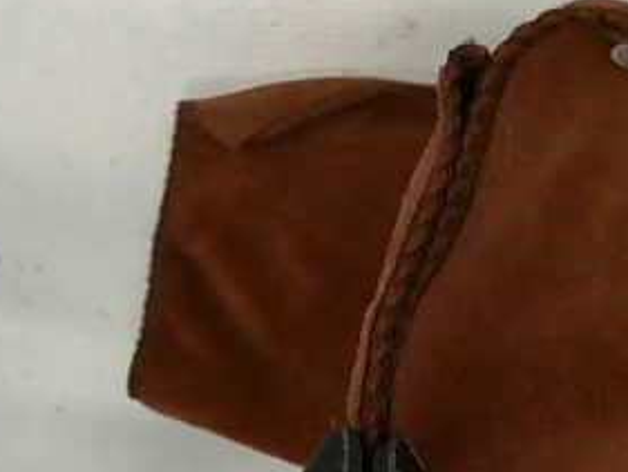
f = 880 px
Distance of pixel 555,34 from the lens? Depth: 24.9 cm.
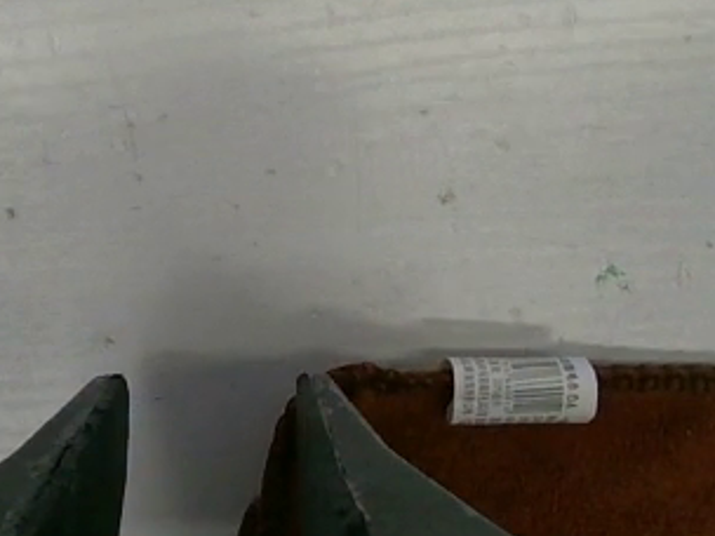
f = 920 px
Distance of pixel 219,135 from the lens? Depth: 15.6 cm.
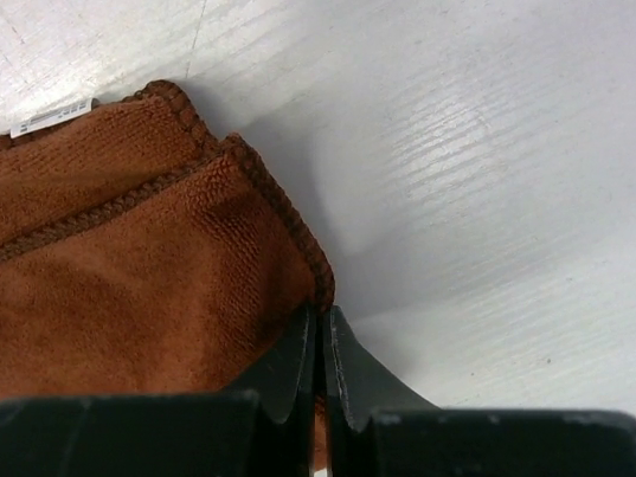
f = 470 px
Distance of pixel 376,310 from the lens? Depth: 14.7 cm.
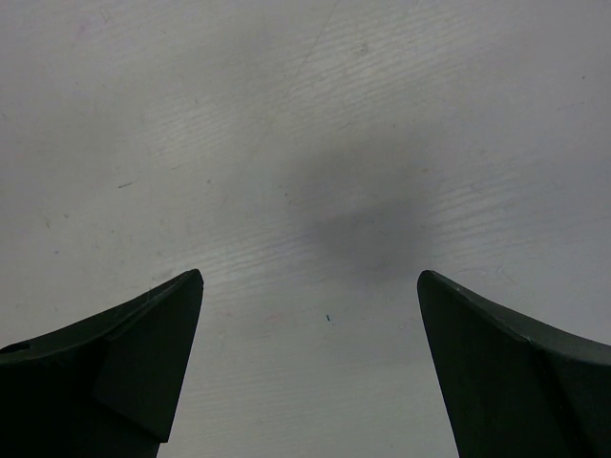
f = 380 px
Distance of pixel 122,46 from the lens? Depth: 19.4 cm.
